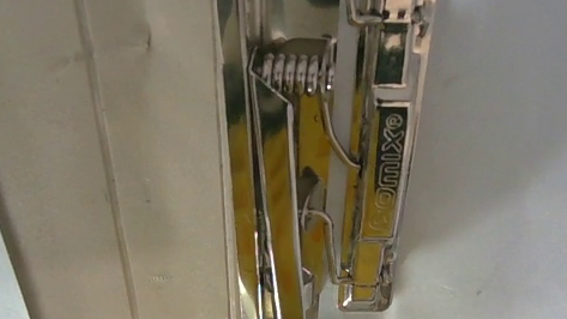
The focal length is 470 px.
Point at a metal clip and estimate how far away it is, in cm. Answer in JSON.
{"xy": [278, 59], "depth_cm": 6.9}
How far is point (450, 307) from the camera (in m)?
0.099
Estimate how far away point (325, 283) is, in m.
0.093
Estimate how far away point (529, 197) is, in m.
0.088
